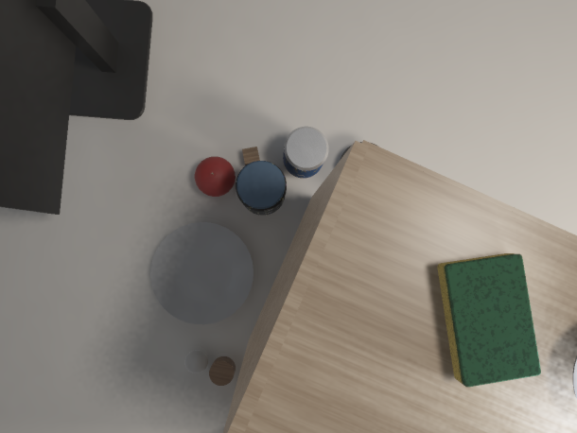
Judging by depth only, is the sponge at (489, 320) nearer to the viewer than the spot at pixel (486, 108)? yep
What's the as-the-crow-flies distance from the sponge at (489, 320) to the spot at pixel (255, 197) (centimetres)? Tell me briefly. ~48.5 centimeters
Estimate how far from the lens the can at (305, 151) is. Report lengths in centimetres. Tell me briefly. Around 88.5 centimeters.
